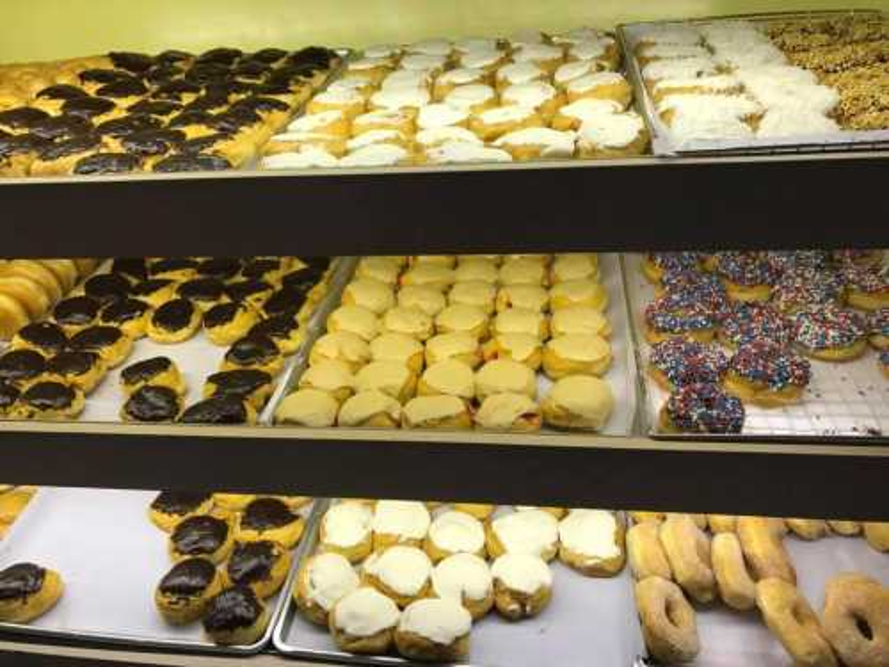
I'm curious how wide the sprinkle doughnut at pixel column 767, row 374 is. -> 0.09 meters.
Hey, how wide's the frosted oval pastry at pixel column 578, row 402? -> 0.08 meters.
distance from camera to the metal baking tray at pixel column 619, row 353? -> 1.69 meters.
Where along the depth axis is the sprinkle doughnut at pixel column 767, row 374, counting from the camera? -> 1.51 meters.
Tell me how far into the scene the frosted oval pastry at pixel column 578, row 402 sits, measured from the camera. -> 1.54 meters.
